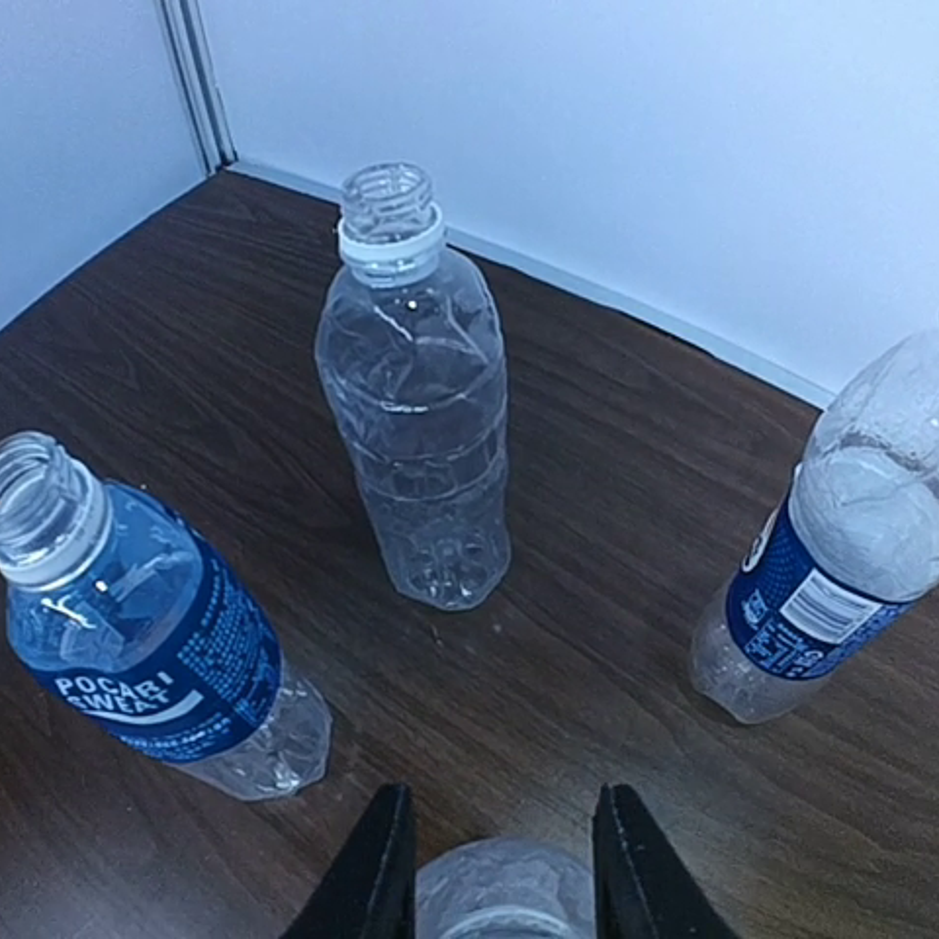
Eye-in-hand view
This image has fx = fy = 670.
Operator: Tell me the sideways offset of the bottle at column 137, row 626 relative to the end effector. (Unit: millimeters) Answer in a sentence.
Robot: Compared with the fingertips, the bottle at column 137, row 626 sits off to the side by 85 mm left.
